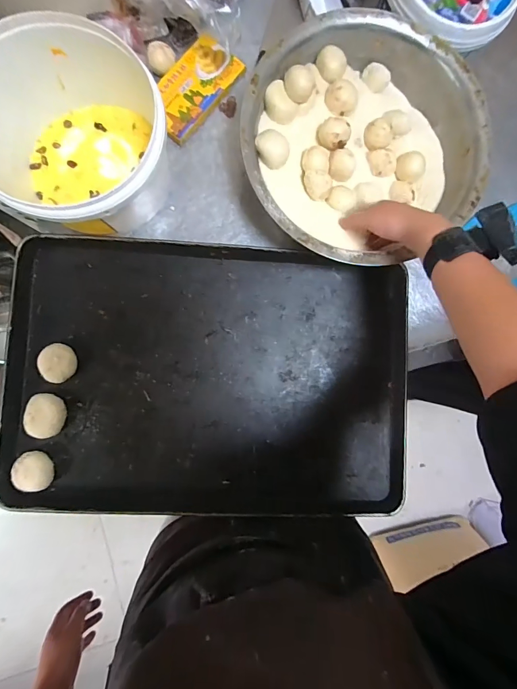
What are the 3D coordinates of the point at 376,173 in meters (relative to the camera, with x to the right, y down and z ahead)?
(0.188, -0.274, 0.535)

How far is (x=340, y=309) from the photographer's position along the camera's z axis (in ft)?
1.879

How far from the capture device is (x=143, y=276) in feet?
1.837

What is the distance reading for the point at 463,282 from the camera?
1.185 ft

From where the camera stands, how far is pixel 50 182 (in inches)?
20.92

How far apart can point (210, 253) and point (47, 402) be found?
1.082 feet

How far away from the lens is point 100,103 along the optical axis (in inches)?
21.16

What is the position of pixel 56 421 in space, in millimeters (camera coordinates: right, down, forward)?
(-296, 110, 530)

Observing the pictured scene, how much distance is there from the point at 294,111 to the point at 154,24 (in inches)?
10.39

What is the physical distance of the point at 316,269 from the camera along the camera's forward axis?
0.570m

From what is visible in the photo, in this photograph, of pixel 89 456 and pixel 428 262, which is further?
pixel 89 456

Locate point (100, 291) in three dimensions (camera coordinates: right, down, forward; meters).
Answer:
(-0.250, -0.086, 0.559)

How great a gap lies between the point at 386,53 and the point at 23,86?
0.518 meters

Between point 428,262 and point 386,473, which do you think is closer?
point 428,262

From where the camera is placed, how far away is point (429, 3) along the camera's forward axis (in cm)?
48.0

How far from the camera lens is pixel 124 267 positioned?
0.559m

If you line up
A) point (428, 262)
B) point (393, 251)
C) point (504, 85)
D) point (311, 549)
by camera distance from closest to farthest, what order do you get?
point (428, 262) < point (393, 251) < point (311, 549) < point (504, 85)

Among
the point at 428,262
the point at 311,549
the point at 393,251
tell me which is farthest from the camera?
the point at 311,549

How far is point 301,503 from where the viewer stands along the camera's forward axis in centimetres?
55.6

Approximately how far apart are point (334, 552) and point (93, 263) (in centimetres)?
57.6

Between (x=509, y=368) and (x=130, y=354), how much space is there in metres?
0.497

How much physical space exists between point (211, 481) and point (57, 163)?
1.787ft

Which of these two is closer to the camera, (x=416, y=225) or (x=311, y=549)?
(x=416, y=225)
